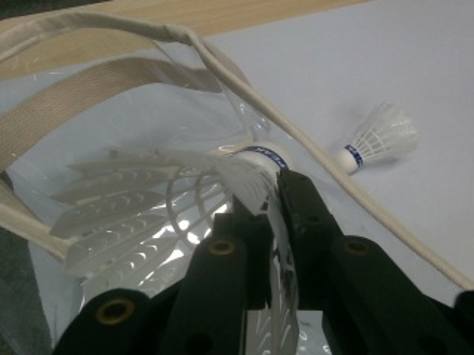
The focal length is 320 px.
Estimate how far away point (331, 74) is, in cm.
38.5
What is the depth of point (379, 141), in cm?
32.0
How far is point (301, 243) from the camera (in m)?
0.08
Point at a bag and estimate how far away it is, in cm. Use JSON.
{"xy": [153, 98], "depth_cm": 33.3}
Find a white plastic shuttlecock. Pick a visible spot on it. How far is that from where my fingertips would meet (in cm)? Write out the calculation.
Where the fingertips would meet: pixel (264, 198), depth ≈ 11.4 cm
White plastic shuttlecock: pixel (385, 136), depth ≈ 31.7 cm
Ahead = object depth - fingertip depth = 31.7 - 11.4 = 20.3 cm
Right of the fingertips ≈ 13.7 cm
Down from the fingertips ≈ -4.8 cm
Distance = sqrt(ahead^2 + right^2 + down^2) = sqrt(20.3^2 + 13.7^2 + (-4.8)^2) = 25.0 cm
